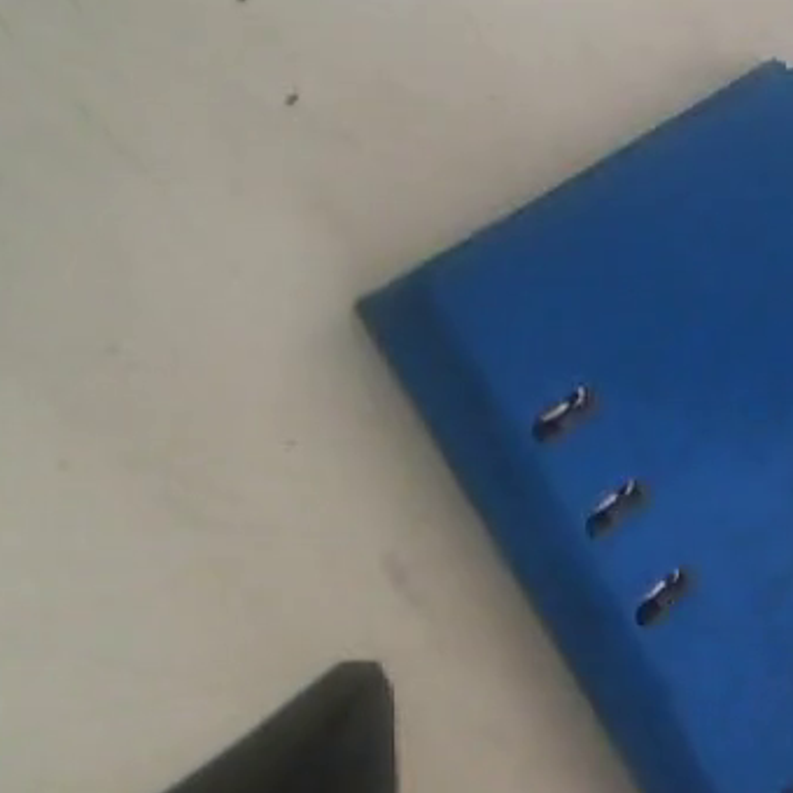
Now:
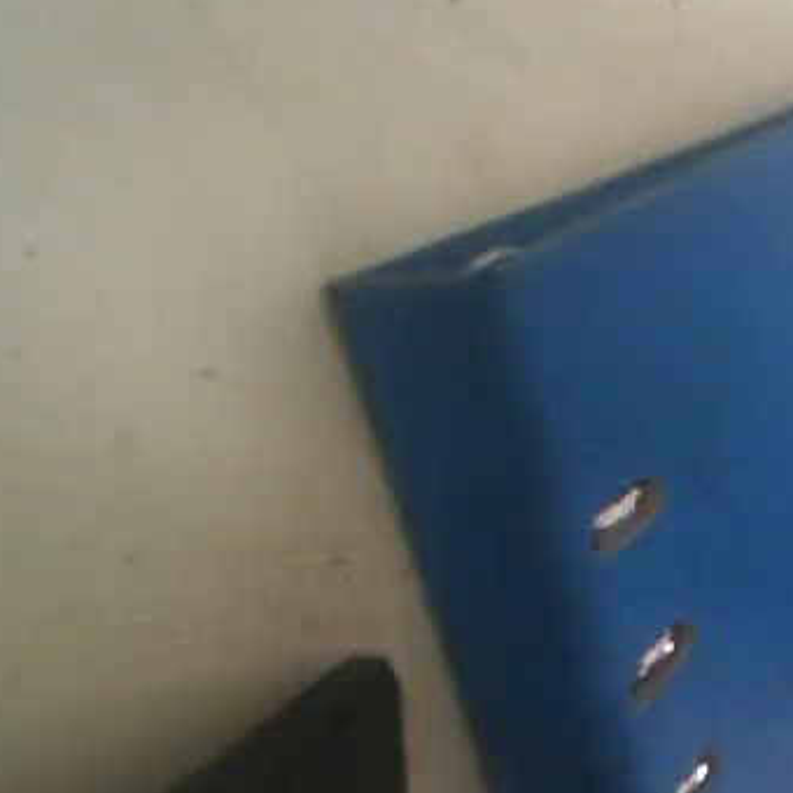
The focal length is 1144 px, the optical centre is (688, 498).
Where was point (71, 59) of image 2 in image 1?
[28, 174]
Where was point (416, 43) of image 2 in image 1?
[277, 151]
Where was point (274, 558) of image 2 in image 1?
[186, 485]
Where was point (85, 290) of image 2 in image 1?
[42, 309]
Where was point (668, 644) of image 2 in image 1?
moved
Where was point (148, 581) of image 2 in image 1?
[93, 493]
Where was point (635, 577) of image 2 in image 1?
moved
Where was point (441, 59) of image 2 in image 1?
[298, 161]
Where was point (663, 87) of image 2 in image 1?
[494, 171]
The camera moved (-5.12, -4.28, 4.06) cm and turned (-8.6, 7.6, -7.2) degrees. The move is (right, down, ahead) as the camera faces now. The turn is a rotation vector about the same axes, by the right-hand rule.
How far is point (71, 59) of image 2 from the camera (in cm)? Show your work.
In image 1: (28, 174)
Lens distortion: too large to triangulate
Depth by eye ≈ 9.8 cm
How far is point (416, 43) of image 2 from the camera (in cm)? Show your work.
In image 1: (277, 151)
Lens distortion: small
With the camera's turn undone = (277, 151) rotated by (8.6, -7.6, 7.2) degrees = (127, -141)
Disparity in x = 127 - 416 = -289 px
Pixels from centre = 127 - 688 = -561 px
Depth = (focal length · move right - pixels from centre · move ahead) / disparity = (1144 · (-5.12) - (-561) · 4.06) / (-289) = (-5857.28 - (-2277.66)) / (-289) = -3579.62 / (-289) = 12.4 cm
